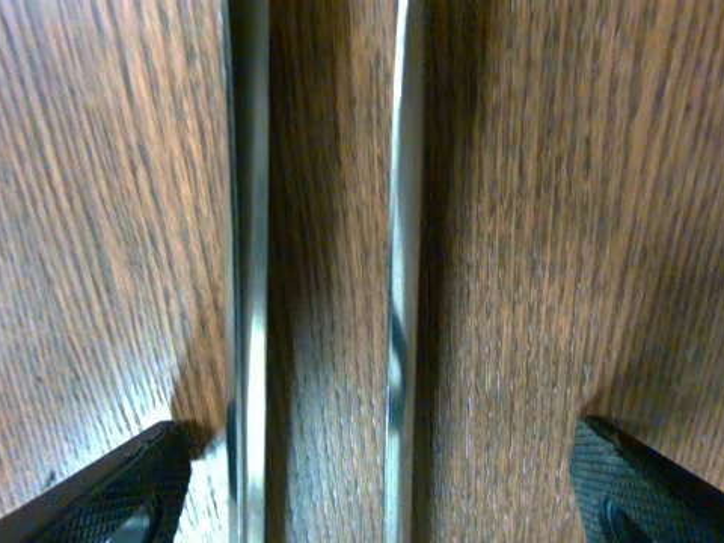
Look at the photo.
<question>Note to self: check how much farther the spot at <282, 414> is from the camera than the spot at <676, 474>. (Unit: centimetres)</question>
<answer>The spot at <282, 414> is farther by 3.0cm.</answer>
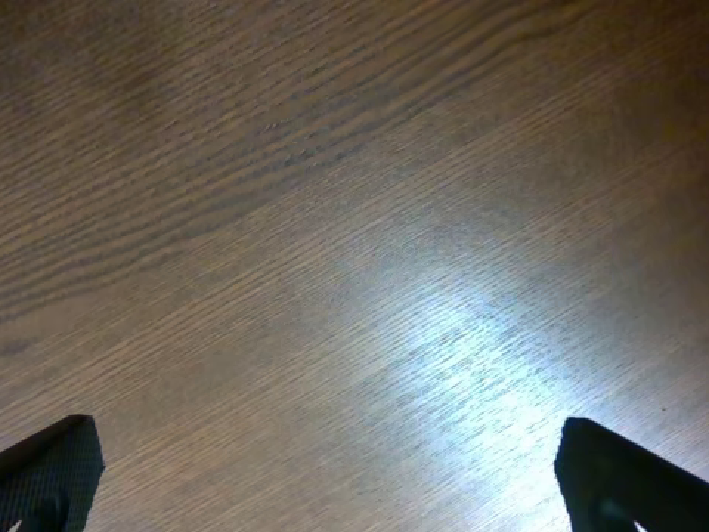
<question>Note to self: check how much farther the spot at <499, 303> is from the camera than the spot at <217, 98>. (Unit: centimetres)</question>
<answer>The spot at <499, 303> is farther by 6.0cm.</answer>
